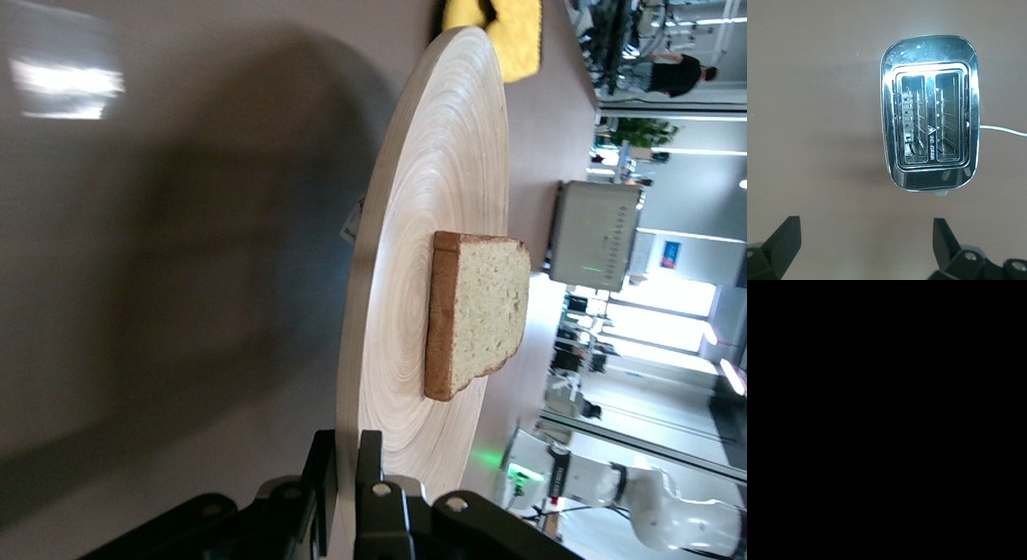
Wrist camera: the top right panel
In this picture, how far from the camera is the surface at (898, 183)?
A: 77.4 centimetres B: 37.8 centimetres
B: 37.8 centimetres
How far apart, point to point, are the surface at (898, 183) and the toaster at (930, 111)?
A: 13.0 centimetres B: 5.9 centimetres C: 2.7 centimetres D: 28.4 centimetres
A: 13.0 centimetres
Is the surface at (927, 263) further back in the scene than the toaster at (930, 111)?
A: No B: Yes
B: Yes
